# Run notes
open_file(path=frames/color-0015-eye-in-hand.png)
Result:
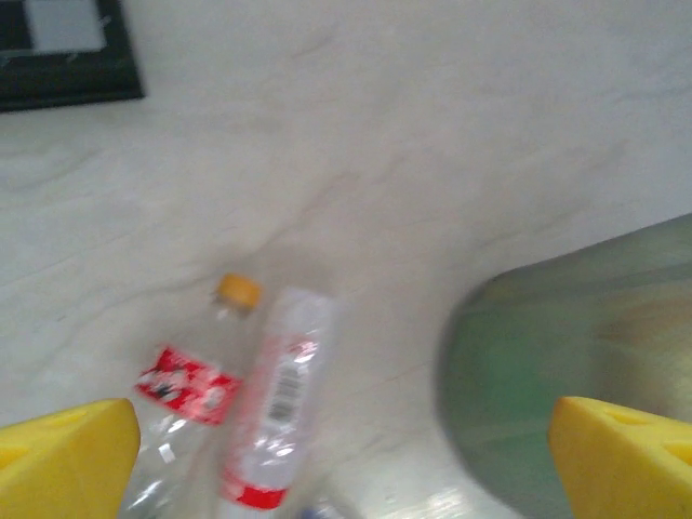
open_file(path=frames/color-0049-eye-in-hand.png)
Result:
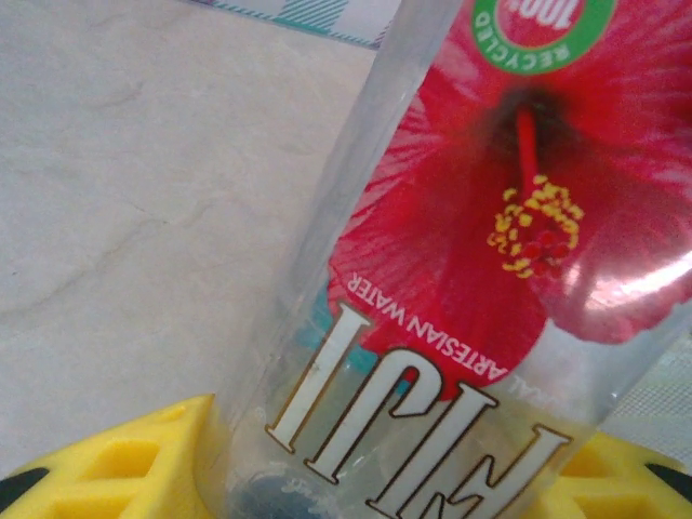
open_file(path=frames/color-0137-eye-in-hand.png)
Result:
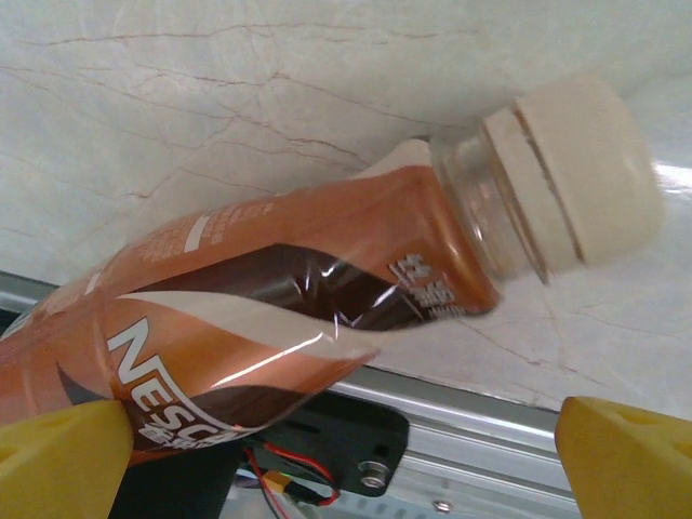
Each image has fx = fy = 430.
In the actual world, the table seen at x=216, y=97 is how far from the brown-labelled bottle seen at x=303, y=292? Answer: approx 5.8 centimeters
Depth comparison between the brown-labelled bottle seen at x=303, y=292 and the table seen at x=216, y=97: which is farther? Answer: The table, by depth.
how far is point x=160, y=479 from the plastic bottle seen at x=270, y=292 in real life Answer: approx 12.2 centimeters
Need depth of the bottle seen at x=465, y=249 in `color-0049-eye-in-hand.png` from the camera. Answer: Close to 5.8 centimeters.
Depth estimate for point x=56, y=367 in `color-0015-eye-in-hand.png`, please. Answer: It's about 28.9 centimeters away.
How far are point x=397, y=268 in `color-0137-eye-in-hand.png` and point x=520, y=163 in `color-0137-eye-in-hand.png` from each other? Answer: About 2.5 centimeters, straight-line.
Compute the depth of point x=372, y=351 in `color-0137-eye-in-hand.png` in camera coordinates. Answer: It's about 7.9 centimeters away.
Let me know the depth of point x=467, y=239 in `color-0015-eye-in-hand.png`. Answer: The camera is 39.8 centimeters from point x=467, y=239 in `color-0015-eye-in-hand.png`.
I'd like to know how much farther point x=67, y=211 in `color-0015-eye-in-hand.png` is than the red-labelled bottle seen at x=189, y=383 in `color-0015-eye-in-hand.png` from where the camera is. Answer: Close to 5.3 centimeters.
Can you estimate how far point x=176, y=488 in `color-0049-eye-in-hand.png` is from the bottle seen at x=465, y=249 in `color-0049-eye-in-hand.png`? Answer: roughly 5.2 centimeters
